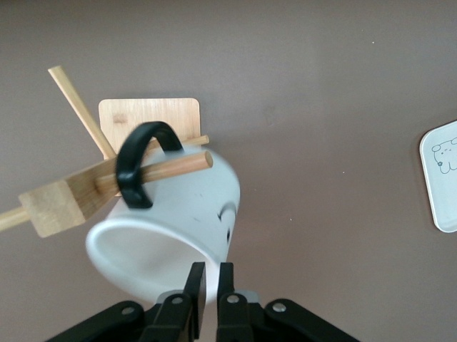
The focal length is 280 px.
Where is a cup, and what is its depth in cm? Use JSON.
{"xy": [146, 245], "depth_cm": 21.0}
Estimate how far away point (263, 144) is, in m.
0.488
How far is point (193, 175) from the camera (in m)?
0.210
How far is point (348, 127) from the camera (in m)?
0.499
